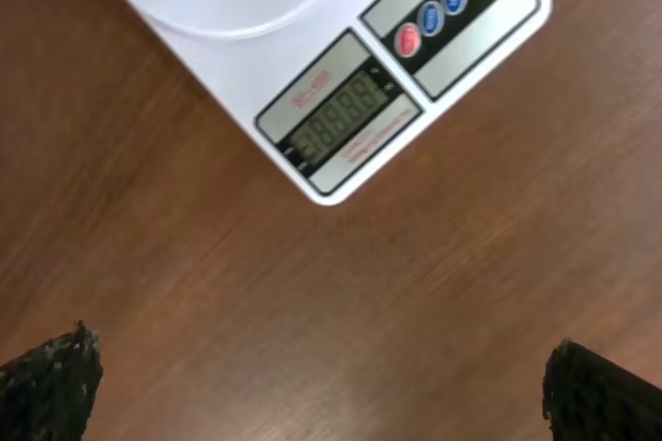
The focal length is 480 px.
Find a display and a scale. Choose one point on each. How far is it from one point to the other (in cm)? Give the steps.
Display: at (350, 106), depth ≈ 24.1 cm
Scale: at (340, 40), depth ≈ 23.3 cm
Offset across the image ≈ 3.1 cm
Depth offset = 24.1 − 23.3 = 0.8 cm
Distance = √(offset across the image² + depth offset²) = √(3.1² + 0.8²) = 3.2 cm
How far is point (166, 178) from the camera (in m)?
0.280
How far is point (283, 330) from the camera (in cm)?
28.5
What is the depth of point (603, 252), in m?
0.252
